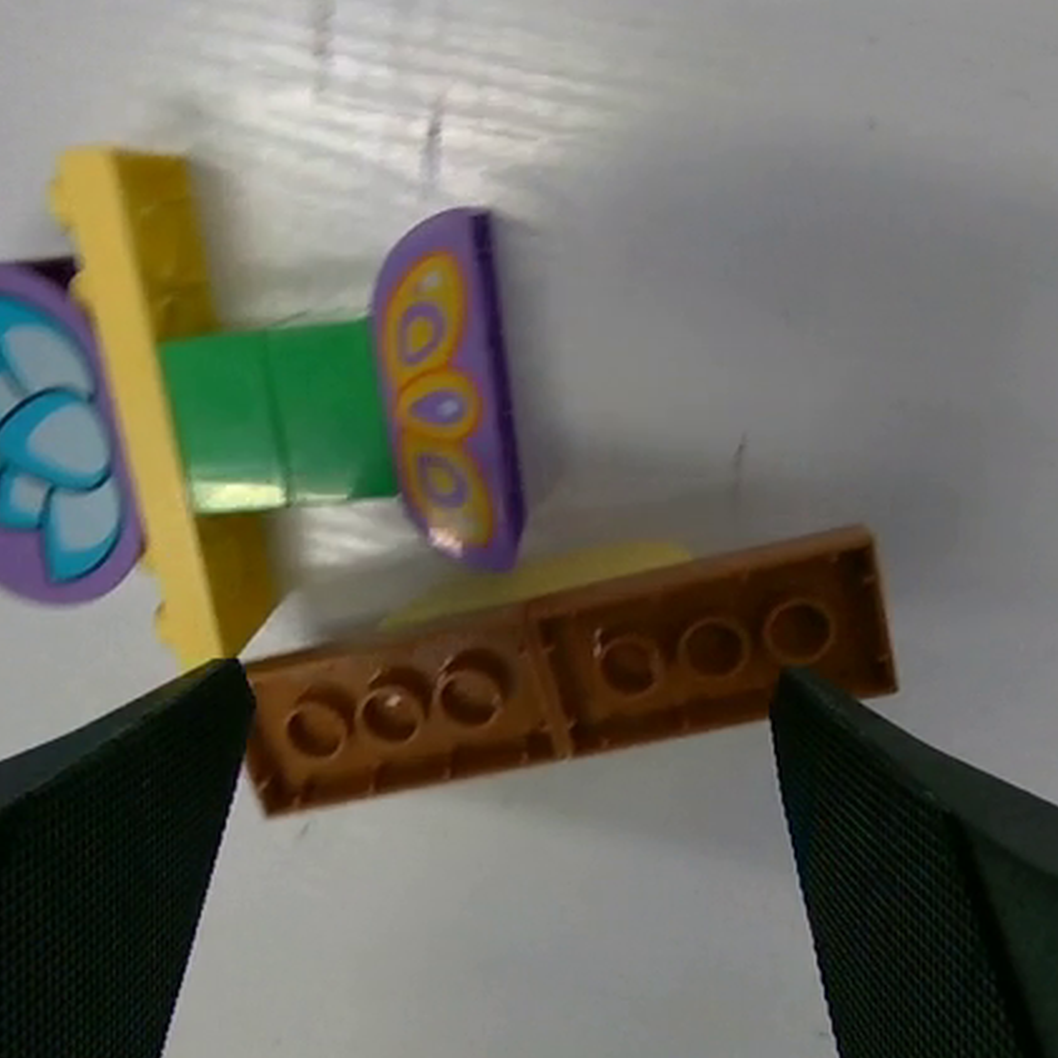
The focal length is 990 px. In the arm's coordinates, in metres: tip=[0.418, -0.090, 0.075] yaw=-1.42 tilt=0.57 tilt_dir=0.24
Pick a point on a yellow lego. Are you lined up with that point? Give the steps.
Yellow lego: at (126, 204)
Where the gripper would land: (524, 602)
Gap right in the picture ~ -0.067 m
Gap up in the picture ~ 0.069 m
Picture right, in the arm's axes = (cos(yaw), sin(yaw)) = (cos(-1.42), sin(-1.42)) = (0.150, -0.989)
Picture up, in the arm's axes = (-sin(yaw), cos(yaw)) = (0.989, 0.150)
Move = gap right * picture right + gap up * picture up = -0.067 * (0.150, -0.989) + 0.069 * (0.989, 0.150) = (0.058, 0.077) m
Target = tip + move = (0.418, -0.090) + (0.058, 0.077) = (0.476, -0.013) m
Distance to move = sqrt(0.058**2 + 0.077**2) = 0.096 m
Lined up (within 0.02 m)? 0.096 >= 0.02, so no
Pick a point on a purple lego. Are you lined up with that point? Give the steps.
Purple lego: at (433, 312)
Where the gripper would land: (524, 602)
Gap right in the picture ~ -0.015 m
Gap up in the picture ~ 0.052 m
Picture right, in the arm's axes = (cos(yaw), sin(yaw)) = (cos(-1.42), sin(-1.42)) = (0.150, -0.989)
Picture up, in the arm's axes = (-sin(yaw), cos(yaw)) = (0.989, 0.150)
Move = gap right * picture right + gap up * picture up = -0.015 * (0.150, -0.989) + 0.052 * (0.989, 0.150) = (0.049, 0.023) m
Target = tip + move = (0.418, -0.090) + (0.049, 0.023) = (0.467, -0.067) m
Distance to move = sqrt(0.049**2 + 0.023**2) = 0.054 m
Lined up (within 0.02 m)? 0.054 >= 0.02, so no
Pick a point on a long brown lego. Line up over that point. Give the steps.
Long brown lego: at (674, 652)
Where the gripper would land: (524, 602)
Gap right in the picture ~ 0.028 m
Gap up in the picture ~ -0.009 m
Picture right, in the arm's axes = (cos(yaw), sin(yaw)) = (cos(-1.42), sin(-1.42)) = (0.150, -0.989)
Picture up, in the arm's axes = (-sin(yaw), cos(yaw)) = (0.989, 0.150)
Move = gap right * picture right + gap up * picture up = 0.028 * (0.150, -0.989) + (-0.009) * (0.989, 0.150) = (-0.005, -0.029) m
Target = tip + move = (0.418, -0.090) + (-0.005, -0.029) = (0.413, -0.119) m
Distance to move = sqrt((-0.005)**2 + (-0.029)**2) = 0.029 m
Lined up before moving (within 0.02 m)? 0.029 >= 0.02, so no
